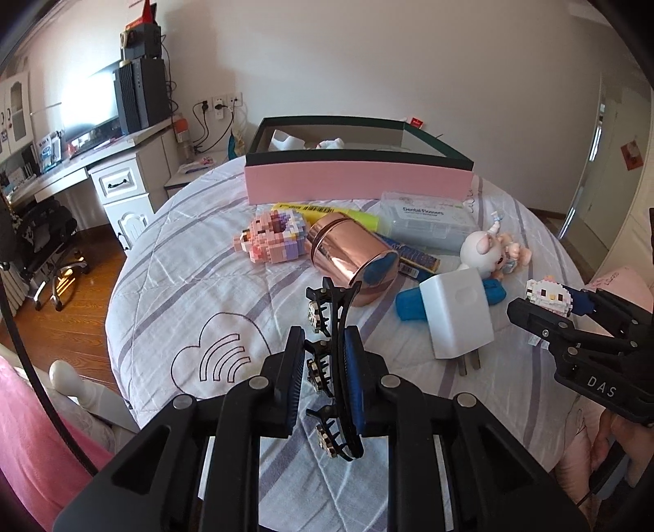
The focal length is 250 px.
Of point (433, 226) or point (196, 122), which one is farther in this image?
point (196, 122)

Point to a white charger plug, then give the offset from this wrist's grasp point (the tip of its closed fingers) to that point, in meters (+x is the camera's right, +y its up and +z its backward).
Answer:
(457, 319), offset (0.078, 0.006, 0.004)

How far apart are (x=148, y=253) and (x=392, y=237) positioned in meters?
0.224

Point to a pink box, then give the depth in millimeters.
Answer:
[355, 184], 269 millimeters

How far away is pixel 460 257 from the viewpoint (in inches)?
7.54

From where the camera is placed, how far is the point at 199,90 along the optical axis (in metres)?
1.010

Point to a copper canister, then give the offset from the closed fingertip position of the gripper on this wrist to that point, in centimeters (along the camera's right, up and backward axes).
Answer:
(351, 254), offset (1.9, 4.4, -2.3)

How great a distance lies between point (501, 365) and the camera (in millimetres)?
127

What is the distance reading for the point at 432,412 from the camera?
63mm

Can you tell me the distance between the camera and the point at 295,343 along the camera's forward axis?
0.324 ft

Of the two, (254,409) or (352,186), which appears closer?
(254,409)

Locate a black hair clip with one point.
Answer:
(339, 310)

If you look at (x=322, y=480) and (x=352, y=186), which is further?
(x=352, y=186)

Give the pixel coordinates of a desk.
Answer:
(82, 163)

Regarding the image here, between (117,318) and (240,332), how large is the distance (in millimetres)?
112

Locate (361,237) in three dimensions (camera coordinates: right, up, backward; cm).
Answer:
(2.6, 2.0, -16.1)

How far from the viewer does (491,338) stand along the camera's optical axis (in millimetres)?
126

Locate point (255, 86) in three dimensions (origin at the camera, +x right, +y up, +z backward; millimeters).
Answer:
(-354, 988, -1069)

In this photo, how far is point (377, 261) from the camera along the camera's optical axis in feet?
0.497

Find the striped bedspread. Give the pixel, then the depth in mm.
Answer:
[184, 286], 172 mm

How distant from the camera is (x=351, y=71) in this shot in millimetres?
1074

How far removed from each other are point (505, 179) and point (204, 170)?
2.230 meters

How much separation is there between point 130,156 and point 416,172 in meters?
1.047
